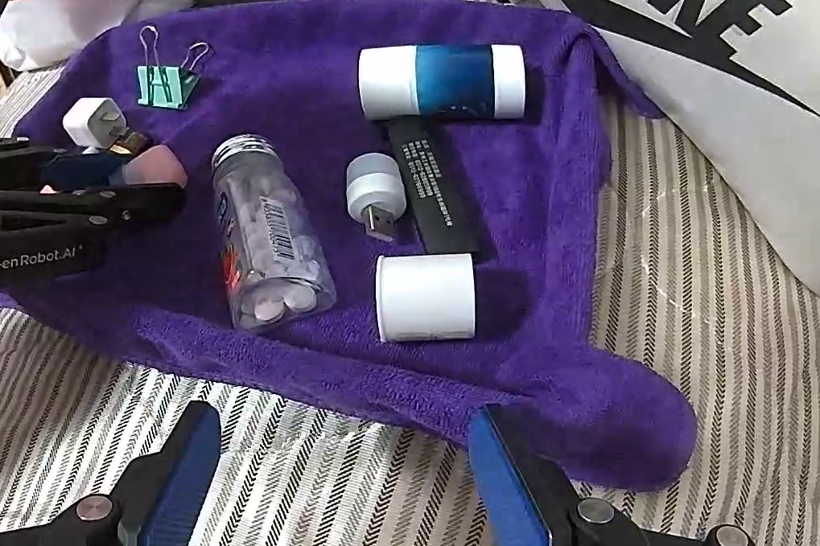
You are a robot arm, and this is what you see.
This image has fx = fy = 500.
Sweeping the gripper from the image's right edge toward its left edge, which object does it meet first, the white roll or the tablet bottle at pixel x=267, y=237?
The white roll.
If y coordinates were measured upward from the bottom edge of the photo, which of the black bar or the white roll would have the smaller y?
The white roll.
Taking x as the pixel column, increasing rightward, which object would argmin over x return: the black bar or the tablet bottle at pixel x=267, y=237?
The tablet bottle.
